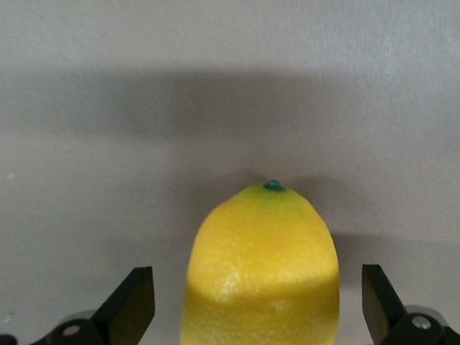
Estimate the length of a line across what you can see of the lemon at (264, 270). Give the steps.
True size ≈ 5.6 cm
Opposite edges: (187, 270), (337, 270)
Size in pixels = 337 - 187 = 150 px
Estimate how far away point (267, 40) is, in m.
0.154
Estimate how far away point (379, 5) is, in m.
0.149
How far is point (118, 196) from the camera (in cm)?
17.2
